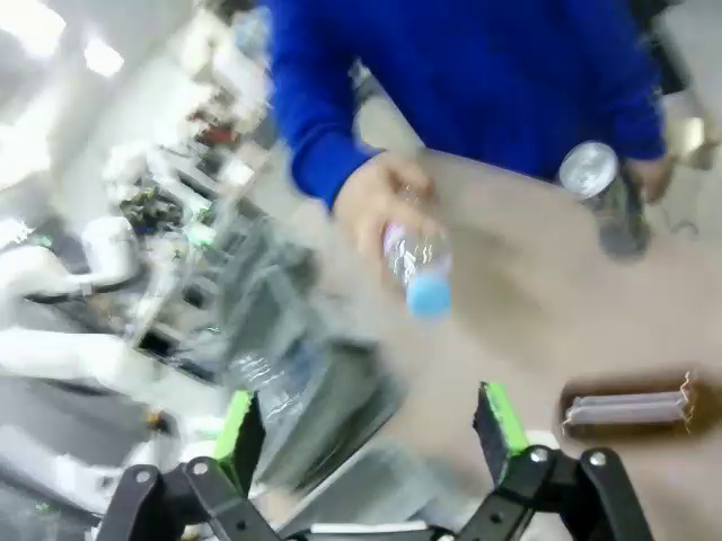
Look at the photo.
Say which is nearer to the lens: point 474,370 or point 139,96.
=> Point 474,370.
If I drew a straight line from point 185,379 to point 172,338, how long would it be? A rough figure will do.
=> Approximately 167 centimetres.
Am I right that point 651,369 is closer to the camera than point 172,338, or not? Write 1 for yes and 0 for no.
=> 1
